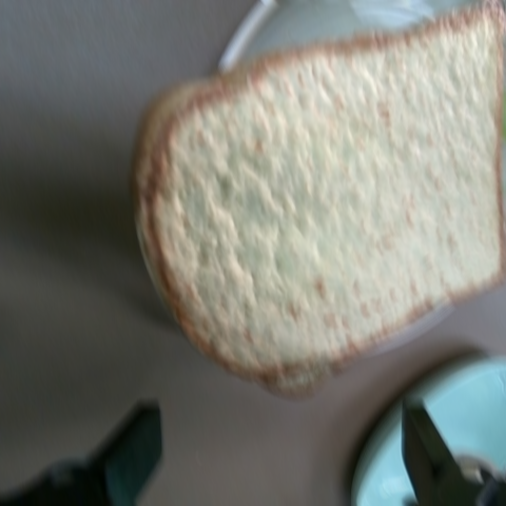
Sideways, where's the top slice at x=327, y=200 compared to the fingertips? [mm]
right 16 millimetres
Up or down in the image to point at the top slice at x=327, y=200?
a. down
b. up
b.
